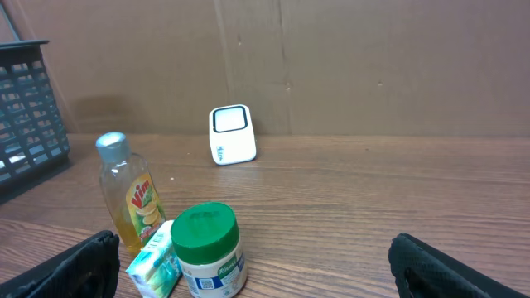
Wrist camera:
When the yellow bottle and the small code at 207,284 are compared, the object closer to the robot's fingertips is the small code.
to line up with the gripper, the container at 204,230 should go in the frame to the right.
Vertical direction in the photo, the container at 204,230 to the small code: down.
